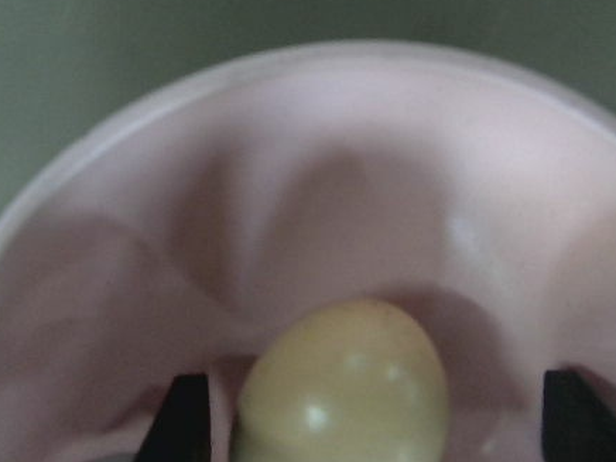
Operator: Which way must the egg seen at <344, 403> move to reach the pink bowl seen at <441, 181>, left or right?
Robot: right
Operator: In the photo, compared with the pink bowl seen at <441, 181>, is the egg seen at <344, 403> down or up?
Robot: down
